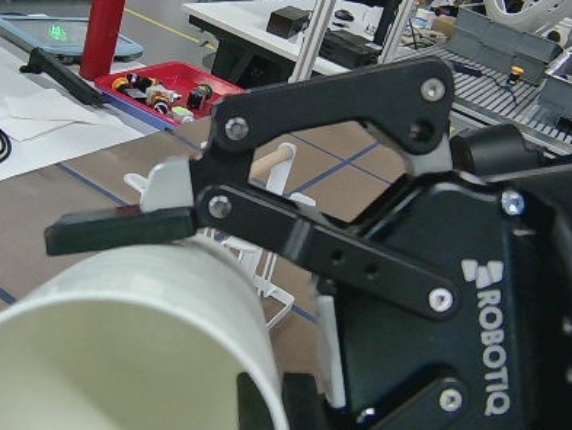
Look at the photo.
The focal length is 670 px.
distance from camera to the spot at [513, 98]?
[a] 1.1 meters [b] 2.1 meters [c] 4.0 meters

b

distance from camera to the spot at [51, 397]? Roughly is fine.

0.2 meters.

distance from camera to the spot at [76, 407]?
[a] 0.1 meters [b] 0.2 meters

b

